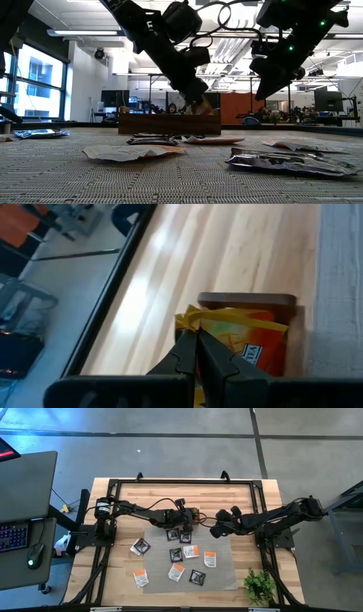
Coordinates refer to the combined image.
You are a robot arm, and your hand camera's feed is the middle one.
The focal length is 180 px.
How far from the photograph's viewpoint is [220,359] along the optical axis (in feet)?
0.230

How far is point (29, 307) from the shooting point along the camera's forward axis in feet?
8.407

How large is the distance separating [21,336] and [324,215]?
2.914 metres

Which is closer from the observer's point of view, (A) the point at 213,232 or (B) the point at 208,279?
(B) the point at 208,279

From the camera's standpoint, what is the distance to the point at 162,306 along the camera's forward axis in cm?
24.4

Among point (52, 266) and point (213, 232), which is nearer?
point (213, 232)

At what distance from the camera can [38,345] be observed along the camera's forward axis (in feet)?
7.528

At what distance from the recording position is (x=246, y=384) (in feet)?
0.153

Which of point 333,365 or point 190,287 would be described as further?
point 190,287

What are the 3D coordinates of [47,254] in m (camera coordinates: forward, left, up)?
(3.750, 2.791, 1.107)

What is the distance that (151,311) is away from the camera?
0.251 meters

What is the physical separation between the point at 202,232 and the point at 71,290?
9.336ft

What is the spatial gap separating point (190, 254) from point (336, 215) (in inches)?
6.17

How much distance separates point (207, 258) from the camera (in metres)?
0.234

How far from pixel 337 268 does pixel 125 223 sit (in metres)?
0.379

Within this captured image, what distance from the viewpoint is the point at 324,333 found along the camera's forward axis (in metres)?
0.138

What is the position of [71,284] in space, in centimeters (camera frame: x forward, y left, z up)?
(268.2, 163.9, 33.8)
